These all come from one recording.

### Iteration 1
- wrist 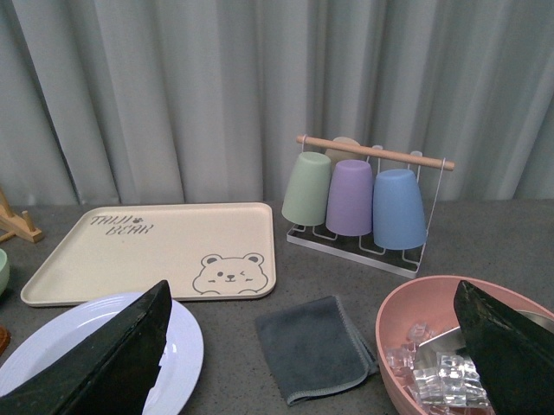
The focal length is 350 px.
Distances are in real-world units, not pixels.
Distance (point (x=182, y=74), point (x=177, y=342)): 46.8 cm
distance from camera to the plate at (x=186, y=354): 39.3 cm
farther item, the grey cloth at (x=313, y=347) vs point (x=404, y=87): point (x=404, y=87)
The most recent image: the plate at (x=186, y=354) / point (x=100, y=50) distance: 54.4 cm

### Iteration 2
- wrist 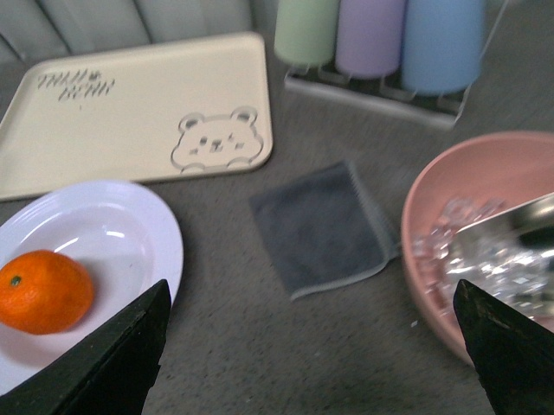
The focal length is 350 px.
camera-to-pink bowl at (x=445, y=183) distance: 29.3 cm
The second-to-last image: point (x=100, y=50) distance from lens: 60.9 cm
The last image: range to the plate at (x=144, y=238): 35.3 cm
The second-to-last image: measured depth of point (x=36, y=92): 64.6 cm
